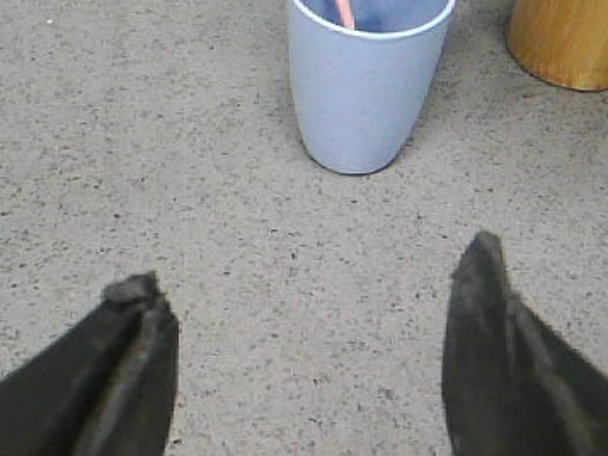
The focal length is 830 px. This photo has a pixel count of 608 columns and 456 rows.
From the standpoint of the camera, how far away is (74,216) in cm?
41.7

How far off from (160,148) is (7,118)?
87 millimetres

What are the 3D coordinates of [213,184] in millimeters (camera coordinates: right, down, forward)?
(-47, -23, 433)

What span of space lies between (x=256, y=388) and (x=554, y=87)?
0.861 feet

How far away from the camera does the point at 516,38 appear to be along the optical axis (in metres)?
0.495

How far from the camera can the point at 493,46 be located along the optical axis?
0.514 m

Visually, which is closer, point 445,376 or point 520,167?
point 445,376

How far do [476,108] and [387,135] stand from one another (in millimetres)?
92

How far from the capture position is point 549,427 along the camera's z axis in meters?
0.088

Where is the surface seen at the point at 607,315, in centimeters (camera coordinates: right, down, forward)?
(14.2, 4.1, 39.4)

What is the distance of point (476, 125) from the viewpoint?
46.9cm

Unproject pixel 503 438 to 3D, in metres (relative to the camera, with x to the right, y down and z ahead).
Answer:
(0.023, 0.025, 0.101)

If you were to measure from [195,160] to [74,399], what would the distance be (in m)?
0.364

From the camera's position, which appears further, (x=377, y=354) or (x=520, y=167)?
(x=520, y=167)

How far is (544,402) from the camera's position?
8.9 cm

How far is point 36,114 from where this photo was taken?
18.07 inches

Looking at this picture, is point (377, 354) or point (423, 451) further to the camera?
point (377, 354)

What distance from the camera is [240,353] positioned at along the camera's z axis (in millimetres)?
374

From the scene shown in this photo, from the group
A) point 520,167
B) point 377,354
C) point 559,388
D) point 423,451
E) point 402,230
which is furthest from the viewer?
point 520,167

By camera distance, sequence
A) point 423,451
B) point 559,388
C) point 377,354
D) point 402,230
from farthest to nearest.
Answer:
point 402,230
point 377,354
point 423,451
point 559,388

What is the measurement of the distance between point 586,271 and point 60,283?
0.823 feet

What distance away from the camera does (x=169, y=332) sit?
113mm
